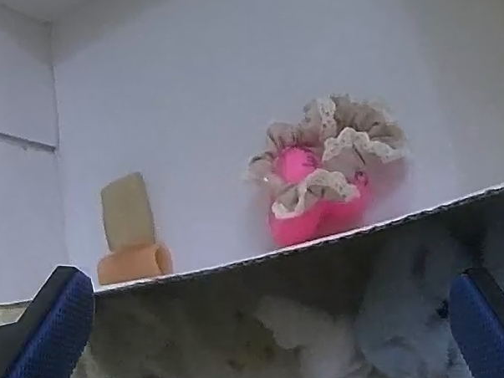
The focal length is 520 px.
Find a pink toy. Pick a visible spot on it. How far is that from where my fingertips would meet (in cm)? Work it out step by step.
Where the fingertips would meet: pixel (279, 279), depth ≈ 12.9 cm
Pink toy: pixel (359, 133), depth ≈ 22.0 cm
Forward = object depth − fingertip depth = 22.0 − 12.9 = 9.1 cm
Right of the fingertips ≈ 3.5 cm
Down from the fingertips ≈ -3.8 cm
Total distance = √(forward² + right² + down²) = √(9.1² + 3.5² + (-3.8)²) = 10.5 cm
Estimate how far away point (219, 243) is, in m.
0.27
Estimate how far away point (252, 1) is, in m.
0.29
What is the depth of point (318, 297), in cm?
23.2
